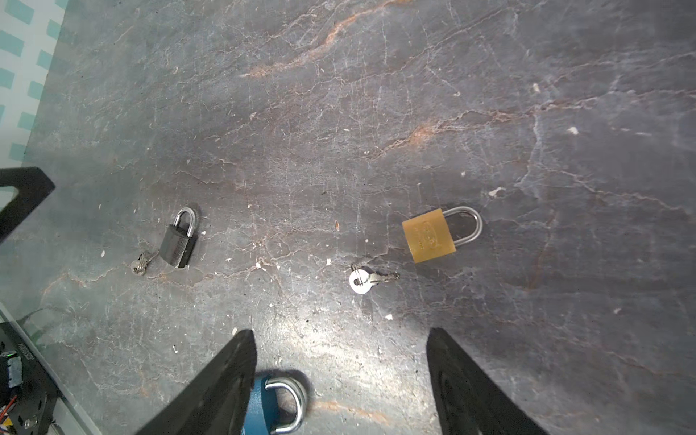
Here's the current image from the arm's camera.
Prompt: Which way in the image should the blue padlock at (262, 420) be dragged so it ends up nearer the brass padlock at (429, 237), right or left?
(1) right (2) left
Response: 1

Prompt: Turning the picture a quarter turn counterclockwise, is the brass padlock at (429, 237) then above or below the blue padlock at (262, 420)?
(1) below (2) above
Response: 2

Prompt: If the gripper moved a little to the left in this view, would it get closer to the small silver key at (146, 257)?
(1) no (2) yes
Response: 2

